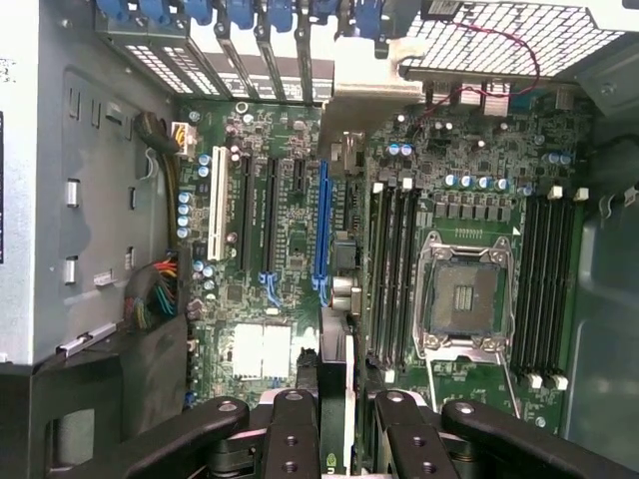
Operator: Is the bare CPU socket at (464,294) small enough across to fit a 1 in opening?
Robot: no
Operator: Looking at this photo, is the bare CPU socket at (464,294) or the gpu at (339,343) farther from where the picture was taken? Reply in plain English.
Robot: Given the bare CPU socket at (464,294) and the gpu at (339,343), the farther one from the lens is the bare CPU socket.
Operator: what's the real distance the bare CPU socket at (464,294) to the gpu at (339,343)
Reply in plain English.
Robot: The 3D distance between the bare CPU socket at (464,294) and the gpu at (339,343) comes to 207 mm.
